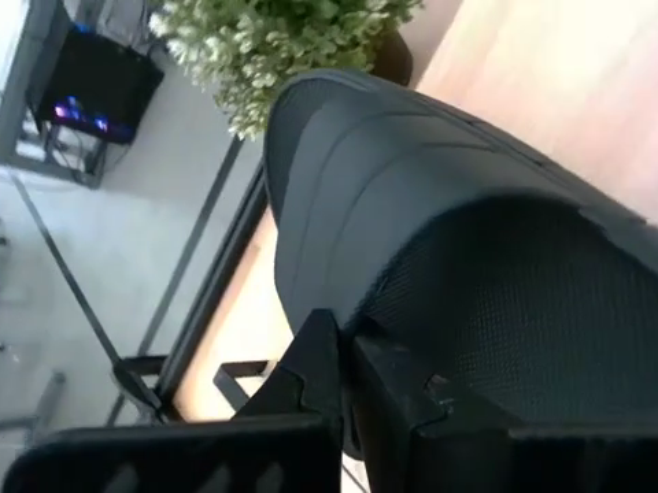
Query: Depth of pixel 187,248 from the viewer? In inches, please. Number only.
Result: 76.3
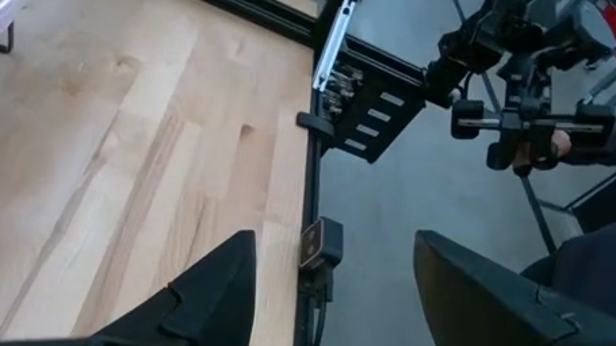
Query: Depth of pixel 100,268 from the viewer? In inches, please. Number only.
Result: 14.7
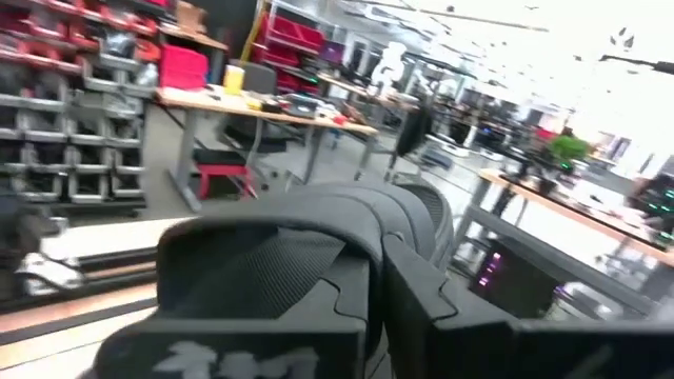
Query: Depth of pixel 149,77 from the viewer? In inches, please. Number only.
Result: 70.8
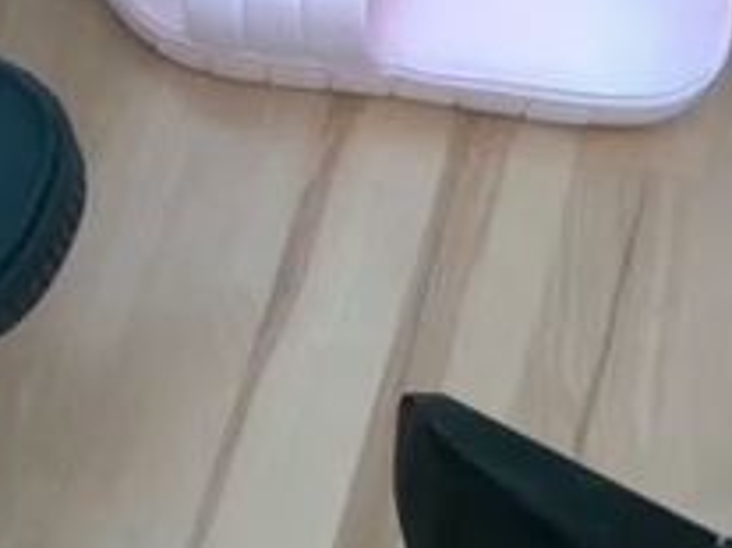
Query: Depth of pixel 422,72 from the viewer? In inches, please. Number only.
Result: 17.3
